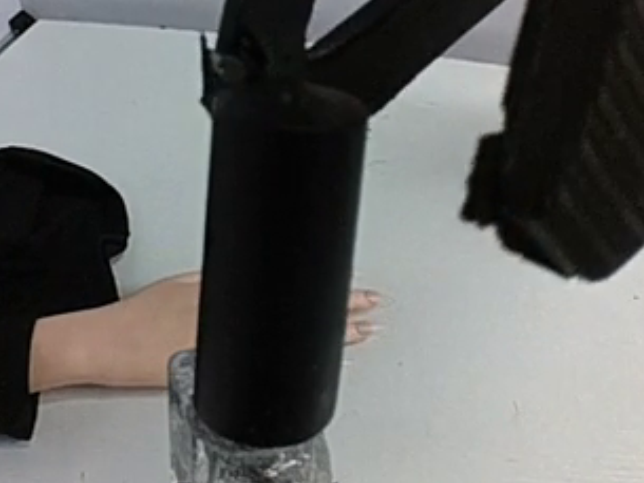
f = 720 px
What is the depth separation between the point at (159,441) and the point at (425,129), the farther of the two?
(A) 6 centimetres (B) 38 centimetres (C) 20 centimetres (D) 11 centimetres
Answer: (C)
Give the 3D distance separating the point at (159,441) and the point at (77,89).
(A) 20 centimetres (B) 40 centimetres (C) 10 centimetres (D) 5 centimetres
Answer: (B)
Which one is more in the foreground, the point at (41,279) or the point at (77,89)?
(A) the point at (41,279) (B) the point at (77,89)
Answer: (A)
Distance between the point at (41,279) and the point at (425,129) please
(A) 33 centimetres (B) 21 centimetres (C) 13 centimetres
Answer: (A)
Which is farther out, the point at (286,195) or the point at (419,91)?
(A) the point at (419,91) (B) the point at (286,195)
Answer: (A)
Estimate the distance from the camera to the point at (85,138).
(A) 60 centimetres (B) 106 centimetres
Answer: (A)
